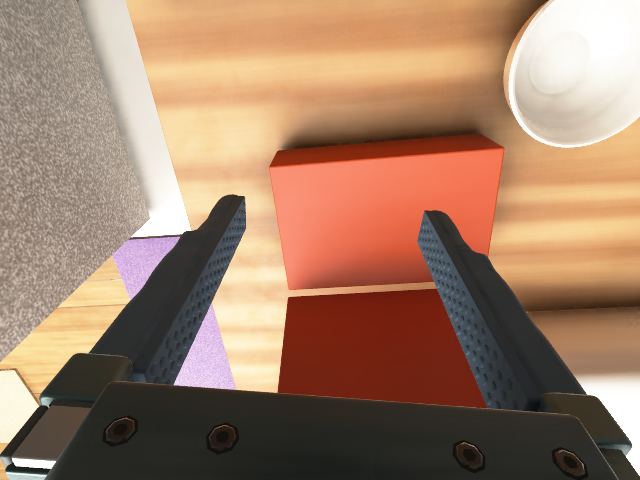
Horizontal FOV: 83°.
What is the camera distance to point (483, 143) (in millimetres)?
283

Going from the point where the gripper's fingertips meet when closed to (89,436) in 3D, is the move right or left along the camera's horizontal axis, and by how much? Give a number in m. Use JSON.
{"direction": "left", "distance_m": 0.040}

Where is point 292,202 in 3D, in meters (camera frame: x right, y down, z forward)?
(-0.023, -0.031, 0.295)

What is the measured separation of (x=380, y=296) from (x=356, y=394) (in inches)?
3.70

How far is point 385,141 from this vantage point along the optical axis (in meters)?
0.317

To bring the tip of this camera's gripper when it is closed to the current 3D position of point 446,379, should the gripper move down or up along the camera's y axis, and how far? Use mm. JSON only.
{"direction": "down", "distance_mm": 108}

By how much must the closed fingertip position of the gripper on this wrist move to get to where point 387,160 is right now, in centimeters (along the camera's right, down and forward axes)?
(4.6, -5.1, 10.8)

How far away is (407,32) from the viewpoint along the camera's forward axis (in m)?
0.279

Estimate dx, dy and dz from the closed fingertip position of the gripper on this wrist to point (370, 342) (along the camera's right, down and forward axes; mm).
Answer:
(34, 90, 116)

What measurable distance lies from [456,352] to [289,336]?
130 millimetres

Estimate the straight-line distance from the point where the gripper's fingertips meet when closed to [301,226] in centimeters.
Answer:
13.9

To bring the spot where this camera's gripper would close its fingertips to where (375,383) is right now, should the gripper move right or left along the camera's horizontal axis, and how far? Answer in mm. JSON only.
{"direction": "right", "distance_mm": 33}

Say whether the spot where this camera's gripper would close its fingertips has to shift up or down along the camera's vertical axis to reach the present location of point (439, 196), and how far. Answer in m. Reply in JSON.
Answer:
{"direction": "up", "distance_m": 0.025}

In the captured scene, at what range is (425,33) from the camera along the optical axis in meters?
0.279

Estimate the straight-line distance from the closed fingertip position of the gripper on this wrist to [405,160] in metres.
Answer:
0.133

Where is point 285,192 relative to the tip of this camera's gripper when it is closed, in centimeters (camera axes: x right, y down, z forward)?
(-3.4, -2.9, 12.3)

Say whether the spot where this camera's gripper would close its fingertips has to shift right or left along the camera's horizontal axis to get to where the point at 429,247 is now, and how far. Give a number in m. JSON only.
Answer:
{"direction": "right", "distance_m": 0.040}

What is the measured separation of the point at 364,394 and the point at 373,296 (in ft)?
0.302

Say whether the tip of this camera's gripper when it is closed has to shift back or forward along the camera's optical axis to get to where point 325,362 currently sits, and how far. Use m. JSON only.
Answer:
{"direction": "forward", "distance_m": 0.106}

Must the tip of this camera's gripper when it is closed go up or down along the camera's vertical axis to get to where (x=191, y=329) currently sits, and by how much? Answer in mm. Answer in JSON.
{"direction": "down", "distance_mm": 35}
